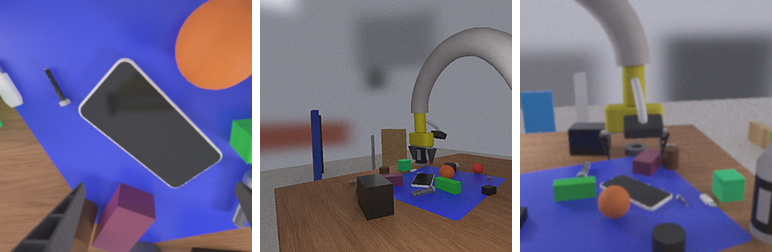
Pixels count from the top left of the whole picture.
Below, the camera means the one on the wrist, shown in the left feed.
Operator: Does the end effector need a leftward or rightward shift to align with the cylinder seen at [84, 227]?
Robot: left
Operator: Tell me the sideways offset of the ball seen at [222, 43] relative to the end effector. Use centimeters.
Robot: right: 3.1
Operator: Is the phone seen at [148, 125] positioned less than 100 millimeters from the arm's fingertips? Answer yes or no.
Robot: Yes.
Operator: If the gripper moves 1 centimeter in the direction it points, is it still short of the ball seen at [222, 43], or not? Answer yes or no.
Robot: Yes.
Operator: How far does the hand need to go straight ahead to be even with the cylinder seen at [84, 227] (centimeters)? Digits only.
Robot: 3.6
